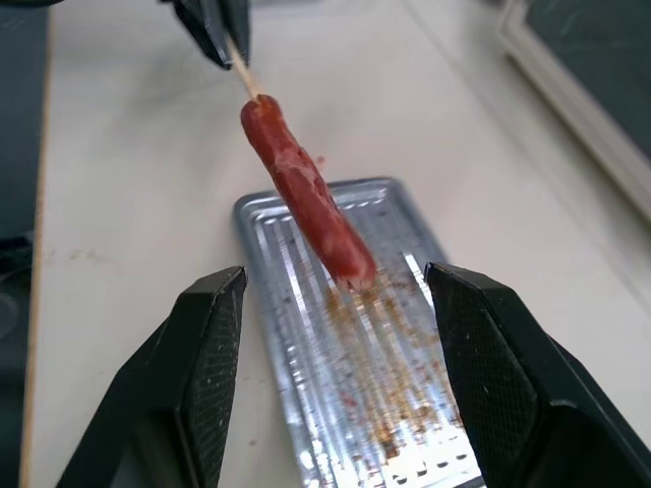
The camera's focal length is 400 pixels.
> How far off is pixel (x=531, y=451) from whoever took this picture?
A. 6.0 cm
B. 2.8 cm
A.
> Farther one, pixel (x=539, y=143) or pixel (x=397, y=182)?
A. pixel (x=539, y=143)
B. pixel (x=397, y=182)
A.
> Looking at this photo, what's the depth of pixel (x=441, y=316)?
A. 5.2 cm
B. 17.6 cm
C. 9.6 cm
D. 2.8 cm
C.
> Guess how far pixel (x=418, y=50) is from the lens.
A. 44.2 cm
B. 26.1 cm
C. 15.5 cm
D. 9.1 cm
A.
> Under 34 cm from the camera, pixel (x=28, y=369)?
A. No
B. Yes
B.
